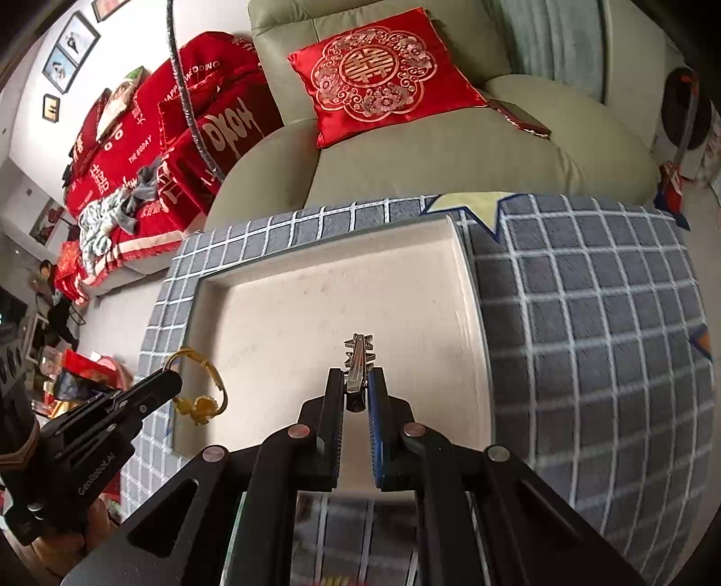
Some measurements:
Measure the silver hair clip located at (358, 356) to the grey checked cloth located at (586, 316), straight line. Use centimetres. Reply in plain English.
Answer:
roughly 19.2cm
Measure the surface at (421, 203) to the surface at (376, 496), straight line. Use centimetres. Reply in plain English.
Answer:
roughly 27.5cm
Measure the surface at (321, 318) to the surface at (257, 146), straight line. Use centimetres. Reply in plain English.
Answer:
roughly 60.3cm
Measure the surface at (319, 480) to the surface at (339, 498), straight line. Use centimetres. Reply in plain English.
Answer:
roughly 15.8cm
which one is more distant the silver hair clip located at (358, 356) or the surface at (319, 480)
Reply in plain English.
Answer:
I think the silver hair clip located at (358, 356).
